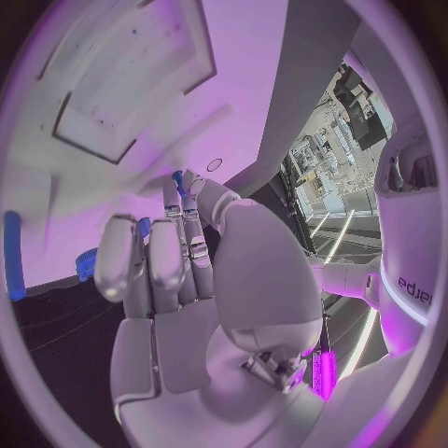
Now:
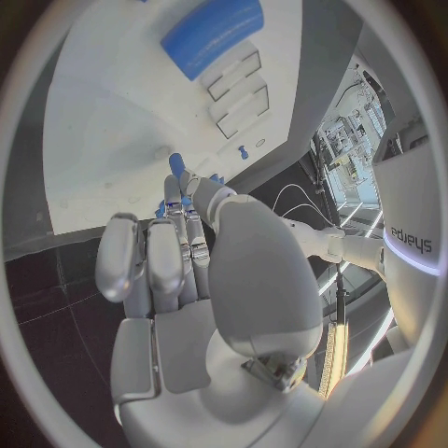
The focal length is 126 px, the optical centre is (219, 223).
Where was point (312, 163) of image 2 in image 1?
[282, 184]
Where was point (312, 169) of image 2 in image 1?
[282, 190]
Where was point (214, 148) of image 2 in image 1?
[122, 184]
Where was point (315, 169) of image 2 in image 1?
[286, 190]
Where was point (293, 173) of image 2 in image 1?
[262, 196]
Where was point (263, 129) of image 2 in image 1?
[218, 140]
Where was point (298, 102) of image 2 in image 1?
[278, 97]
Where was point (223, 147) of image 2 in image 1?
[141, 180]
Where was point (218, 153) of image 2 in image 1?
[136, 190]
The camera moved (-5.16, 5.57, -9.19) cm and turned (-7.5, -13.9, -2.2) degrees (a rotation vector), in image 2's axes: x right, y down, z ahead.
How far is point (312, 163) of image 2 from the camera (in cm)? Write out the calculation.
In image 1: (282, 184)
Lens distortion: too large to triangulate
Depth ~ 62.4 cm
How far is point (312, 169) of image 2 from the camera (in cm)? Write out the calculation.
In image 1: (282, 190)
Lens distortion: too large to triangulate
Depth ~ 61.9 cm
